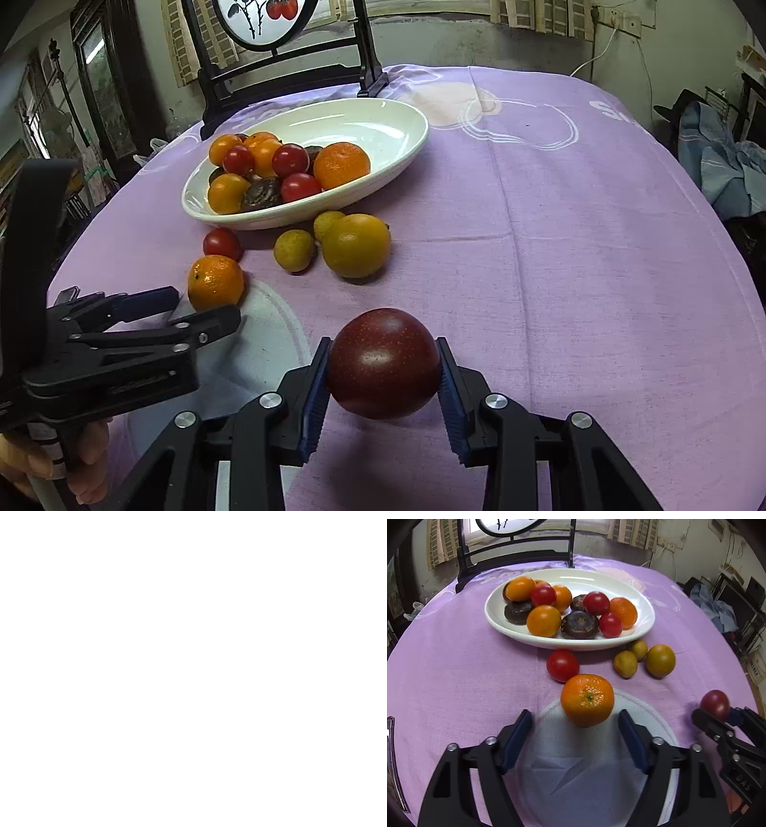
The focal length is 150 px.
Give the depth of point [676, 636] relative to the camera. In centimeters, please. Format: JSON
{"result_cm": 20.6}

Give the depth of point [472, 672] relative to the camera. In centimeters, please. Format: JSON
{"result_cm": 13.6}

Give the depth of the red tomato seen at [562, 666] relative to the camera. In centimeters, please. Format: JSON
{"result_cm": 12.4}

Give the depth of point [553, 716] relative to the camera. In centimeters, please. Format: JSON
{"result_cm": 12.2}

